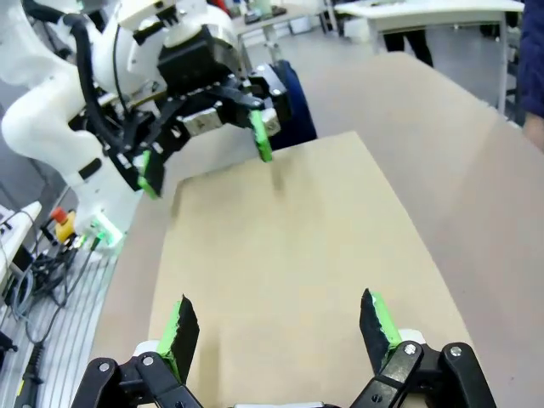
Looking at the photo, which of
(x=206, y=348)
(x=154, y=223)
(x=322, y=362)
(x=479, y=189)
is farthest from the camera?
(x=154, y=223)

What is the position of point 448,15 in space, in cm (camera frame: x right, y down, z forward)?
(82.4, -91.7, 107.5)

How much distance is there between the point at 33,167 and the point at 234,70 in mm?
3798

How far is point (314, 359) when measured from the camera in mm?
129

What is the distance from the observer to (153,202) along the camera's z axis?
471 mm

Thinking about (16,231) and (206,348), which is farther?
(16,231)

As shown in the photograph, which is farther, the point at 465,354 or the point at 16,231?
the point at 16,231

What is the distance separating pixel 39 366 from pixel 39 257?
333 millimetres

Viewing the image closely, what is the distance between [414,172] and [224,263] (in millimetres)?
264

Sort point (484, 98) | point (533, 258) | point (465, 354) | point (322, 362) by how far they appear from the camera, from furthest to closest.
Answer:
1. point (484, 98)
2. point (533, 258)
3. point (322, 362)
4. point (465, 354)

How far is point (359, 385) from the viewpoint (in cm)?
11.5

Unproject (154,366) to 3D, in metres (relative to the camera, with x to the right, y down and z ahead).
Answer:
(-0.041, 0.053, 0.092)

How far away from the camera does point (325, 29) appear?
4.37 metres

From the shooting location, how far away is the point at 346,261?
16.4 centimetres

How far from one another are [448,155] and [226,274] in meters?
0.32

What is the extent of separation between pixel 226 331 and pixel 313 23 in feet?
18.62

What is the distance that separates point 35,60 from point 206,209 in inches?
21.57

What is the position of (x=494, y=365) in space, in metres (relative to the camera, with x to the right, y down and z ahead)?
(0.164, 0.115, 0.166)

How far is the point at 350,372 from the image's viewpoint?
120 mm

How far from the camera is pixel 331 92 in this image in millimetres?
577

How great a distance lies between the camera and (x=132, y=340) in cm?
28.6

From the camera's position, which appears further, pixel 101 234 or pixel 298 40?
pixel 298 40

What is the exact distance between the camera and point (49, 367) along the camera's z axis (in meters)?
0.43
